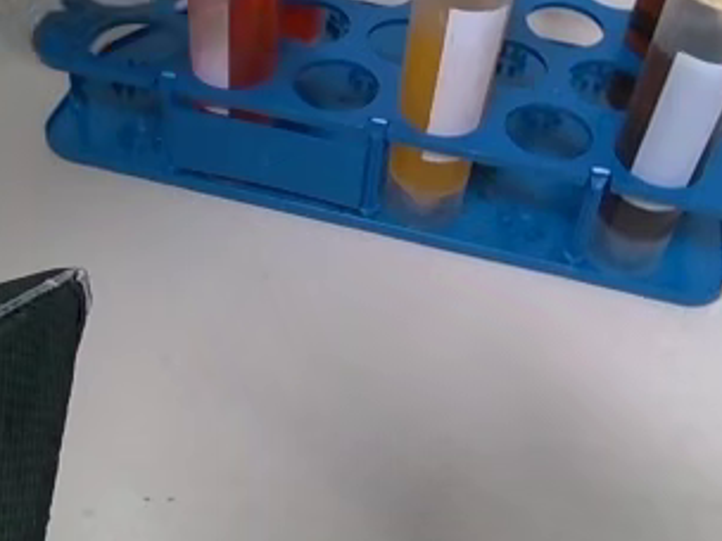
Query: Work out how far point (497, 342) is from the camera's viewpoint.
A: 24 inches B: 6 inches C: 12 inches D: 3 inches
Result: C
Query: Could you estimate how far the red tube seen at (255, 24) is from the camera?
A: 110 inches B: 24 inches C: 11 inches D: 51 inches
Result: C
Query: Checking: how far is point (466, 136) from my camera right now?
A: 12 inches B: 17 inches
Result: A
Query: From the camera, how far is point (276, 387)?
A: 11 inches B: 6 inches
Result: A
